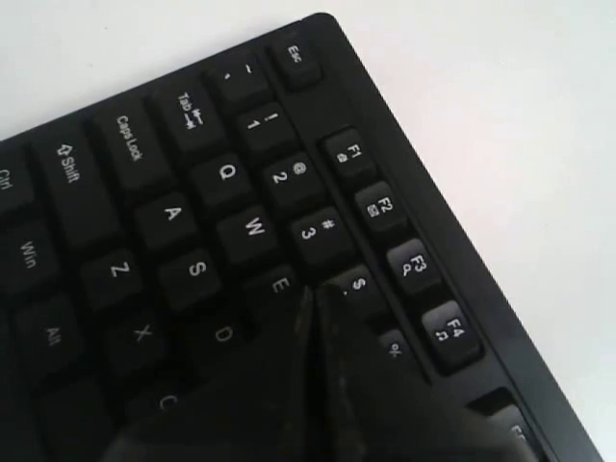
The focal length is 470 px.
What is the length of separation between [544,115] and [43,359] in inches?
6.99

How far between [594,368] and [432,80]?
109 mm

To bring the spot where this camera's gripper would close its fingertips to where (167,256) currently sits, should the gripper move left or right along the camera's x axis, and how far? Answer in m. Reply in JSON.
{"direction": "left", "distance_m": 0.041}

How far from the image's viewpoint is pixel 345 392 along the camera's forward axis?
0.068 meters

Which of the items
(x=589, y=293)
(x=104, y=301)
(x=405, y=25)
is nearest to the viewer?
(x=104, y=301)

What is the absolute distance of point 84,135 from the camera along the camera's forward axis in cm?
14.6

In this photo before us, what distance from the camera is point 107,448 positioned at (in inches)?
4.69

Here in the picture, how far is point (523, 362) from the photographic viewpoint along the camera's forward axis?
12.8 centimetres

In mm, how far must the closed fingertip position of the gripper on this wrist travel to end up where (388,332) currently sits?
22

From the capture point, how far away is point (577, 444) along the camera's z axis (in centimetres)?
12.2

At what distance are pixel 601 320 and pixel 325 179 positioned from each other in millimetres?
98

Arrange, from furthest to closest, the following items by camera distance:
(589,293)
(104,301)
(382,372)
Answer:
(589,293) → (104,301) → (382,372)

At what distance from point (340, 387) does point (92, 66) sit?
151 millimetres

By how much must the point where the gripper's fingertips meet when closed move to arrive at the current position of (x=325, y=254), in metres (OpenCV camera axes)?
(0.004, -0.022, 0.014)

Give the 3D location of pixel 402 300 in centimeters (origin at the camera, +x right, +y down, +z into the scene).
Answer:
(2.6, 2.5, 13.1)

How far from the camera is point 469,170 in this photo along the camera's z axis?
16.5cm

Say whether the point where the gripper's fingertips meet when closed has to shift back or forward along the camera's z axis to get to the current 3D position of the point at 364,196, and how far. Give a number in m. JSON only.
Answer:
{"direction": "forward", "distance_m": 0.019}

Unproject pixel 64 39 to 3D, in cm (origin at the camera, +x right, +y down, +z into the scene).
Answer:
(-8.8, -6.2, 17.4)

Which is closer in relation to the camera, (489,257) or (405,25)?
(489,257)

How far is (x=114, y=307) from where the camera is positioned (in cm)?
12.9

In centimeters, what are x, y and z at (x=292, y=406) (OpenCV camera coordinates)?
(-0.2, 2.6, 6.4)

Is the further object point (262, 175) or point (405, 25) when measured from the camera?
point (405, 25)

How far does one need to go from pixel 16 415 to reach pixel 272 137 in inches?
4.01

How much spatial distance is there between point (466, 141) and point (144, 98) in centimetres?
10.9

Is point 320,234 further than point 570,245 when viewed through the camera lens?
No

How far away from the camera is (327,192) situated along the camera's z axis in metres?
0.141

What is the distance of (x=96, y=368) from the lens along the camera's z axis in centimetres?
12.5
